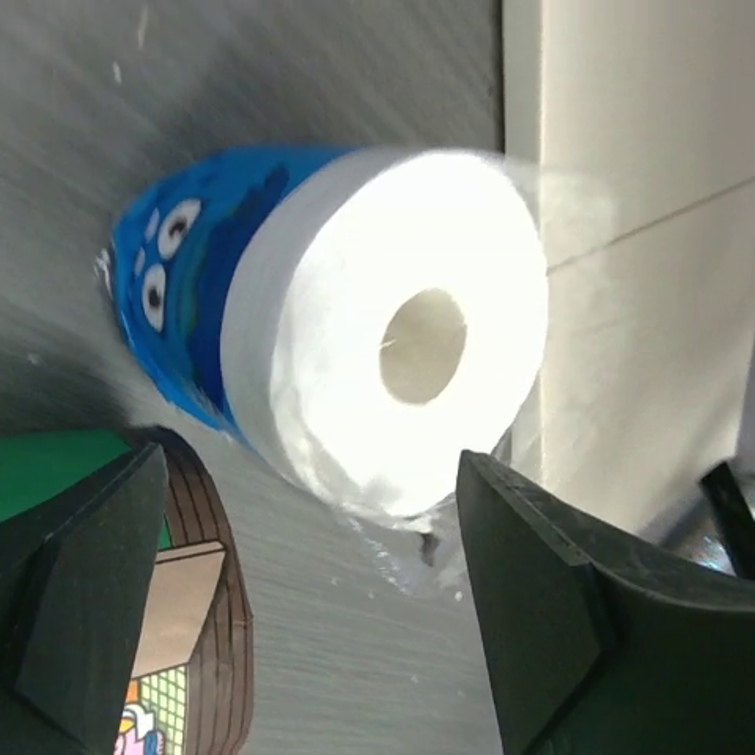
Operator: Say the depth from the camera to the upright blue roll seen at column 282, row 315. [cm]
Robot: 17.5 cm
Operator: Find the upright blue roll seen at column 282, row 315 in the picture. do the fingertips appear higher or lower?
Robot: Lower
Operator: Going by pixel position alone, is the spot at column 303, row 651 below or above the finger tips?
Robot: Below
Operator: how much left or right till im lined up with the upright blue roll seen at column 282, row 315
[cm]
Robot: Left by 0.7 cm
